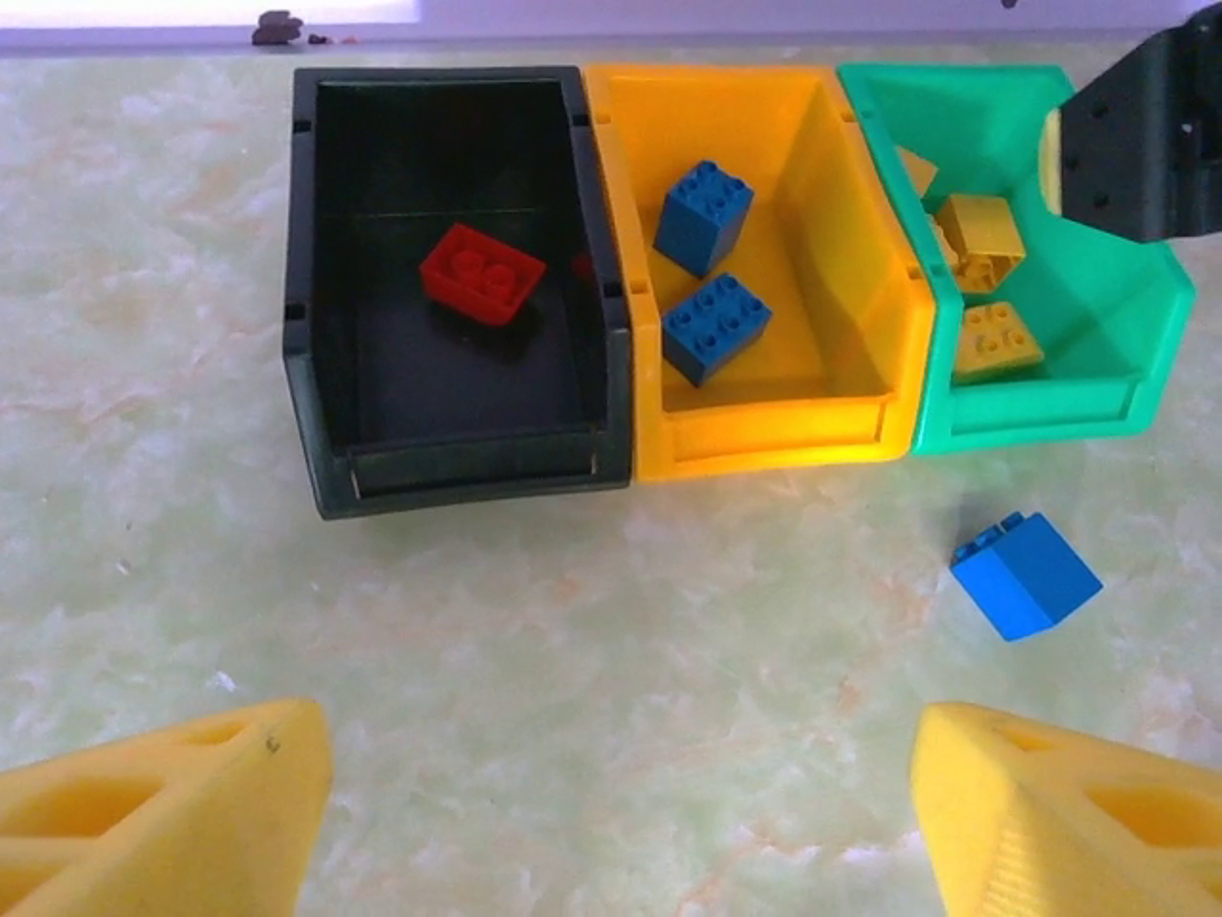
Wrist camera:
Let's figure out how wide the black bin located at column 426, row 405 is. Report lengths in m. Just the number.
0.12
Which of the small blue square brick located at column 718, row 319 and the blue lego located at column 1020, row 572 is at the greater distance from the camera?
small blue square brick
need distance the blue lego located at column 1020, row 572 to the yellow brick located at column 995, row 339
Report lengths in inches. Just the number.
5
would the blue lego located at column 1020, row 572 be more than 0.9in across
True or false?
True.
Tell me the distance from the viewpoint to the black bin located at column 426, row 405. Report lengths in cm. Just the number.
33
